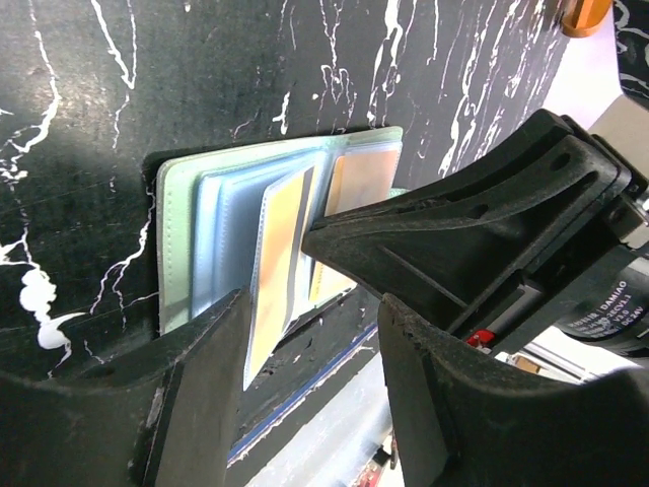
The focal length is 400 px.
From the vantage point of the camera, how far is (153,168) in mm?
119

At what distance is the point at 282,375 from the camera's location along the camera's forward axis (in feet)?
0.863

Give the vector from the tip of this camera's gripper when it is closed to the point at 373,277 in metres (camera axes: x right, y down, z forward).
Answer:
(0.028, -0.004, 0.038)

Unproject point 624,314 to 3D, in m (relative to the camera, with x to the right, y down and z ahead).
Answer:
(0.125, 0.028, 0.161)

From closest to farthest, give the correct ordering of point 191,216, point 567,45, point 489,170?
1. point 191,216
2. point 489,170
3. point 567,45

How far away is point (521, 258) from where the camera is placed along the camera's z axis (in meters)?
0.152

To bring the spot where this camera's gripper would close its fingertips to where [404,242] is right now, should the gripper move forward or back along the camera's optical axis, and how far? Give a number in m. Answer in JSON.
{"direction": "forward", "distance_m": 0.025}

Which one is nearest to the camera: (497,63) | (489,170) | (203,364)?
(203,364)

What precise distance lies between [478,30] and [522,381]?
28.4 cm

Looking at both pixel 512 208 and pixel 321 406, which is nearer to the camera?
pixel 512 208

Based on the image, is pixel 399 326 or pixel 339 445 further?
pixel 339 445

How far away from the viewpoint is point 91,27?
0.091m

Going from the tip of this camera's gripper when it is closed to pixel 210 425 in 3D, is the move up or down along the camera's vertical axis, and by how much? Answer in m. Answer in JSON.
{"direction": "down", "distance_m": 0.024}

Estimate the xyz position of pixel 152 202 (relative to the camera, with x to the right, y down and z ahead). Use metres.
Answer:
(-0.051, -0.014, 0.124)

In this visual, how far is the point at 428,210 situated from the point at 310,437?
0.926 feet

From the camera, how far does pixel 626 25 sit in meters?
0.146

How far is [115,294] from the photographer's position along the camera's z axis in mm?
127

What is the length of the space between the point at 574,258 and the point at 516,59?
31.1 cm

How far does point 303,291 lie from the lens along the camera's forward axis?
0.213 meters

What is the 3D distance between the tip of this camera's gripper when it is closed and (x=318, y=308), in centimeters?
11.8

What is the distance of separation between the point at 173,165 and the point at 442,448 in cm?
10.3

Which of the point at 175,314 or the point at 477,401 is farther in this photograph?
the point at 175,314

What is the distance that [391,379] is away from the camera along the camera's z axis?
116mm

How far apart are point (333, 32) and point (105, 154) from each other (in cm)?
10.1

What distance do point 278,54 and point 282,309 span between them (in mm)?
111

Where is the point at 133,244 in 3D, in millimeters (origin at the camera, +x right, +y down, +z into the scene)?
(-58, -1, 124)

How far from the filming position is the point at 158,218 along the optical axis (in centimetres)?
12.6
